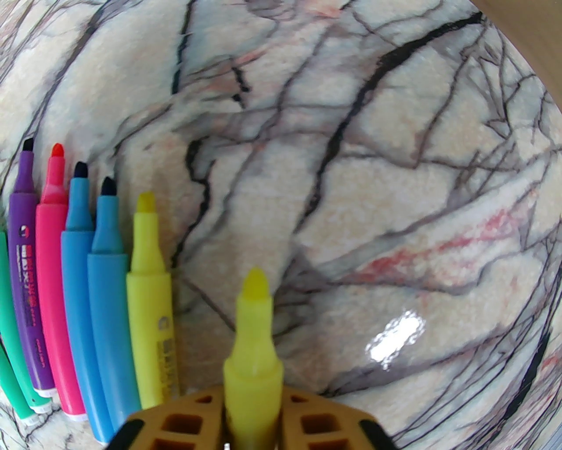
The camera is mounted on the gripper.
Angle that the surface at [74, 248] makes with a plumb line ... 75 degrees
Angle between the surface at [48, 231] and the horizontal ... 15 degrees
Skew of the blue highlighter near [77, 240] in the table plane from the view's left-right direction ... 88 degrees
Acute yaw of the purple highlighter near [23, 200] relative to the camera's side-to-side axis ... 89 degrees
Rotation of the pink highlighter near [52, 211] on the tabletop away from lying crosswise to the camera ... 88 degrees
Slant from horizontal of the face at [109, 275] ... 24 degrees
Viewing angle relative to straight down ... 3 degrees
